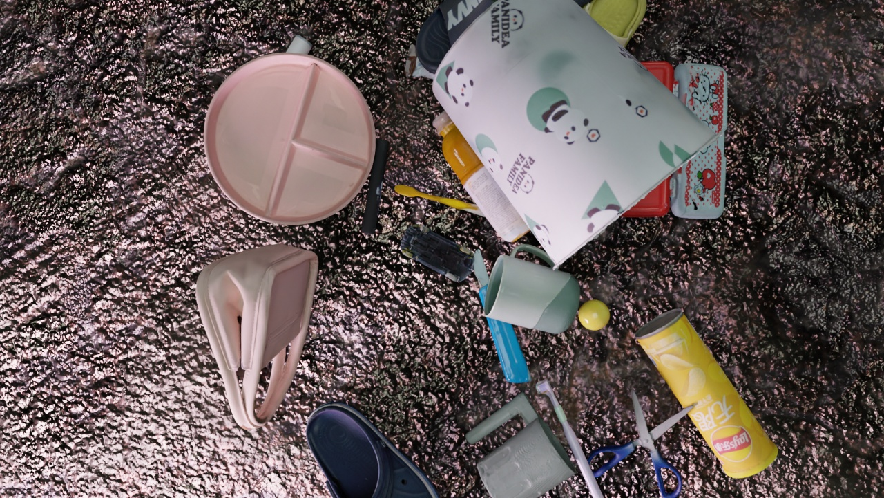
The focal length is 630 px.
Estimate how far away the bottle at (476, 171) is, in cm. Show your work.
Edge pixels: (433, 120), (518, 239)
Real size across the view ~ 18.9 cm
Size in the image = sqrt((518 - 433)**2 + (239 - 120)**2) = 146 px
Depth = focal length * real size / size in the image = 630 * 18.9 / 146 = 81.6 cm
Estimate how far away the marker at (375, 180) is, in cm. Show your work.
Edge pixels: (383, 139), (367, 234)
Real size across the view ~ 13.3 cm
Size in the image = sqrt((383 - 367)**2 + (234 - 139)**2) = 96 px
Depth = focal length * real size / size in the image = 630 * 13.3 / 96 = 87.3 cm
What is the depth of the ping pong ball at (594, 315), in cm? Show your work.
Edge pixels: (577, 315), (610, 315)
Real size across the view ~ 4.3 cm
Size in the image = 610 - 577 = 33 px
Depth = focal length * real size / size in the image = 630 * 4.3 / 33 = 82.1 cm
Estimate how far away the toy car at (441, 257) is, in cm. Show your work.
Edge pixels: (403, 235), (472, 271)
Real size across the view ~ 10.6 cm
Size in the image = sqrt((472 - 403)**2 + (271 - 235)**2) = 78 px
Depth = focal length * real size / size in the image = 630 * 10.6 / 78 = 85.6 cm
